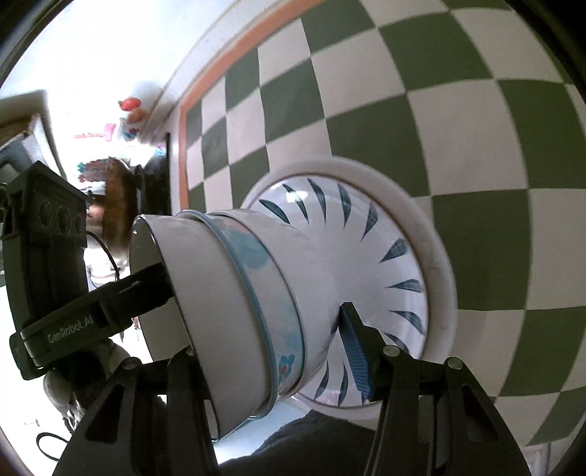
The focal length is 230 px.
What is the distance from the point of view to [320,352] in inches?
3.71

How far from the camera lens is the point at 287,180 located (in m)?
0.19

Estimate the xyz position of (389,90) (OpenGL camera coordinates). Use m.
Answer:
(0.067, 0.111, -0.121)

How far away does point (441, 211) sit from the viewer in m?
0.12

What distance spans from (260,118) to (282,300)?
205 millimetres

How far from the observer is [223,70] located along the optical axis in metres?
0.25

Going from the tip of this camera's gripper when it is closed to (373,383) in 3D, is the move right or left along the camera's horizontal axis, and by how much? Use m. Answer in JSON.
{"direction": "right", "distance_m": 0.025}

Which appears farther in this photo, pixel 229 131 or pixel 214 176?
pixel 214 176

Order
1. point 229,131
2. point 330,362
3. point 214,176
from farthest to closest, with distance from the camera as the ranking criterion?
point 214,176 > point 229,131 > point 330,362

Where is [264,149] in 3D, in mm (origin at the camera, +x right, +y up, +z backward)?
(-29, 99, -211)

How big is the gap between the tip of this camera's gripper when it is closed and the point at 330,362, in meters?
0.08

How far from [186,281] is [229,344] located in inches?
0.91

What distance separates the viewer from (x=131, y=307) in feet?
0.22

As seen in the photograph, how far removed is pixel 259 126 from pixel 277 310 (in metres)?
0.20

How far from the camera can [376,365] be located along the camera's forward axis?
6.7 cm

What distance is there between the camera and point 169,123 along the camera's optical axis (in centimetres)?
41.1

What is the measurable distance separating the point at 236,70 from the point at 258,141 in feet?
0.44

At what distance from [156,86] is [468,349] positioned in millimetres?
596

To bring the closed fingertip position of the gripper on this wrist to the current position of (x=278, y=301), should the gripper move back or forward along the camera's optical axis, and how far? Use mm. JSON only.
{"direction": "back", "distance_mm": 49}

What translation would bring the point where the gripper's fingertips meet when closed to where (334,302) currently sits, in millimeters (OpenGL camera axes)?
(19, 10, 20)

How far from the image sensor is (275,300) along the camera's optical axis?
79mm

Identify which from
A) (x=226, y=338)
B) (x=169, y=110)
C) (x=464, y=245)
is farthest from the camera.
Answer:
(x=169, y=110)

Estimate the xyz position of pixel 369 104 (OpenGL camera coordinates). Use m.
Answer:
(0.055, 0.104, -0.133)

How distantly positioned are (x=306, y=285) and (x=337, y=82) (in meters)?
0.16

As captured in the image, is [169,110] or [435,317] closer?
[435,317]

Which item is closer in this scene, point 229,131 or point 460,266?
point 460,266

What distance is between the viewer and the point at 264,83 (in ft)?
0.65
